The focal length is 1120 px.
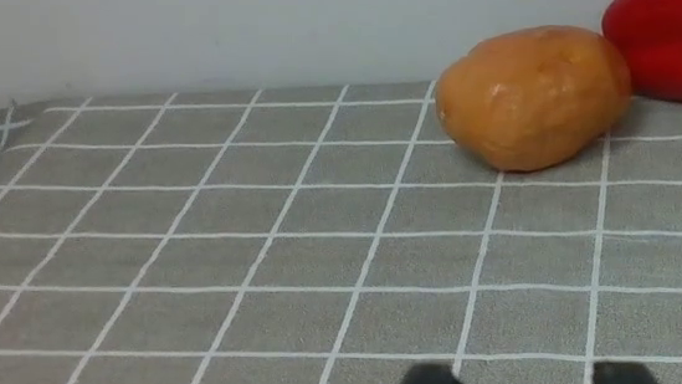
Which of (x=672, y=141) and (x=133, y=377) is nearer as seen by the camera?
(x=133, y=377)

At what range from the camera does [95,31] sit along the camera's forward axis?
2.077 ft

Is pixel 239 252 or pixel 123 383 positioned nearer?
pixel 123 383

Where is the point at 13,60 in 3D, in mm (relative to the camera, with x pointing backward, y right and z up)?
(-653, -179, 73)

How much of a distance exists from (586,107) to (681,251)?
0.083 meters

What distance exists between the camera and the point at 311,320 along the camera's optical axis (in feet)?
1.423

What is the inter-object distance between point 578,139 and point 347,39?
166 mm

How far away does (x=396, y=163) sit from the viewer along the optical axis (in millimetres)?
526

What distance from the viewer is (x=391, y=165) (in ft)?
1.722

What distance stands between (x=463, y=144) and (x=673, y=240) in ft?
0.348

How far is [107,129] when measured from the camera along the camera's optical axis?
1.975ft

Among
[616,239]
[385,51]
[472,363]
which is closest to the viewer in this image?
[472,363]

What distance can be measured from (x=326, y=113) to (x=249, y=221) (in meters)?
0.101

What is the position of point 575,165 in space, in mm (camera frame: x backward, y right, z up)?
(-498, 106, 12)

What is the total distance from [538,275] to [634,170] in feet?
0.287

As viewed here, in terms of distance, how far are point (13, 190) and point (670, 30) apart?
0.319 metres

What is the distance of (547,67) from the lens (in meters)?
0.479

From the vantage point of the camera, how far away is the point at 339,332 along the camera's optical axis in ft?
1.394

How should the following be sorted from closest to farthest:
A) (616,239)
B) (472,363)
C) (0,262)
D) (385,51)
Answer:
1. (472,363)
2. (616,239)
3. (0,262)
4. (385,51)

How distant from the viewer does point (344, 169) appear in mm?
529

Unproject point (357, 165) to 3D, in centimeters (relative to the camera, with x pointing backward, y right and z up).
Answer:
(-53.0, 0.8, 1.2)

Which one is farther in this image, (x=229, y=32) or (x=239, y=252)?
(x=229, y=32)

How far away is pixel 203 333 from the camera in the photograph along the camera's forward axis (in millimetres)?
439
